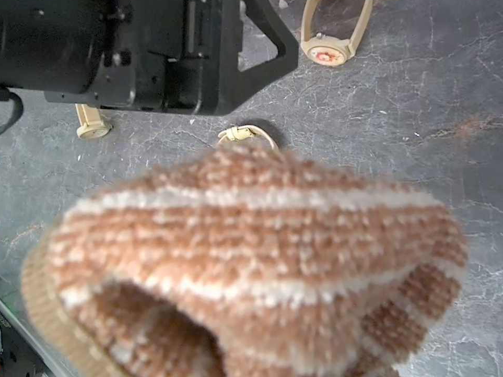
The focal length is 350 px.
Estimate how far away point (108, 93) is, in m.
0.15
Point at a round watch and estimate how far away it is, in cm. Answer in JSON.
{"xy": [326, 49], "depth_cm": 24.3}
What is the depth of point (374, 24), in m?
0.23
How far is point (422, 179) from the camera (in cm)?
21.2
